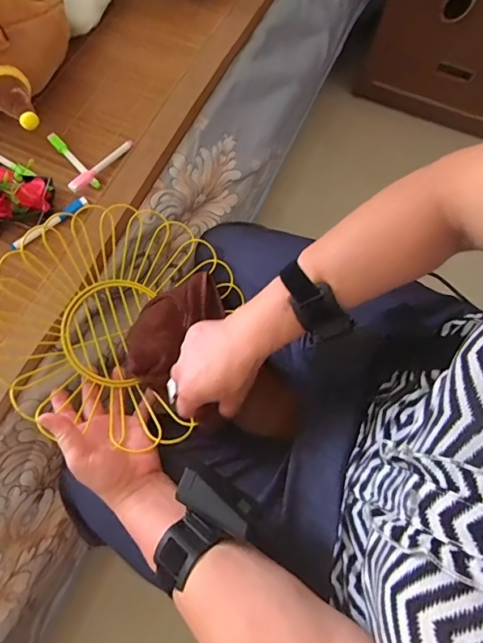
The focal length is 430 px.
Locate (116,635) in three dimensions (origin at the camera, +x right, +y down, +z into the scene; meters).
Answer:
(-0.246, 0.607, 0.889)

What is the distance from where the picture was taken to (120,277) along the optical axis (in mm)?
563

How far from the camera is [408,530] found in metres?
0.239

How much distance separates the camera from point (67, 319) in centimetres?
51.8

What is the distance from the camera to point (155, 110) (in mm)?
578

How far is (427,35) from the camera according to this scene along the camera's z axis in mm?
1038

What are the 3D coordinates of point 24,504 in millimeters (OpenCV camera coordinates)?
(-260, 217, 526)

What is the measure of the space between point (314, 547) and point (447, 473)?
20.4 cm

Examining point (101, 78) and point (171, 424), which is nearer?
point (171, 424)

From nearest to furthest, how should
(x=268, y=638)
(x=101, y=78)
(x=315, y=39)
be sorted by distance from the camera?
1. (x=268, y=638)
2. (x=101, y=78)
3. (x=315, y=39)

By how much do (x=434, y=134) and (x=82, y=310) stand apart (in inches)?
46.40

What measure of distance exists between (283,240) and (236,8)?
17.05 inches

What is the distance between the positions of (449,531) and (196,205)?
1.827 ft

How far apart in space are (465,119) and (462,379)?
1232 mm

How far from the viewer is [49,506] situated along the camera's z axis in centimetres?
55.4

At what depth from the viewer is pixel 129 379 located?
52.2 cm

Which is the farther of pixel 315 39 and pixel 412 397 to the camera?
pixel 315 39

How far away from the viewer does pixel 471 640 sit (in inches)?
7.57

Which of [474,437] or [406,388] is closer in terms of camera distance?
[474,437]

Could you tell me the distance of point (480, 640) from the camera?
7.52 inches

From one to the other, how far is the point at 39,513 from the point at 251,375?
1.142 feet

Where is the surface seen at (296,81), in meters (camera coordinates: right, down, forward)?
(0.108, -0.475, 0.825)

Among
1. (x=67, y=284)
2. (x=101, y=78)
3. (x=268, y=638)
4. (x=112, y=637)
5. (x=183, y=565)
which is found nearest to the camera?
(x=268, y=638)
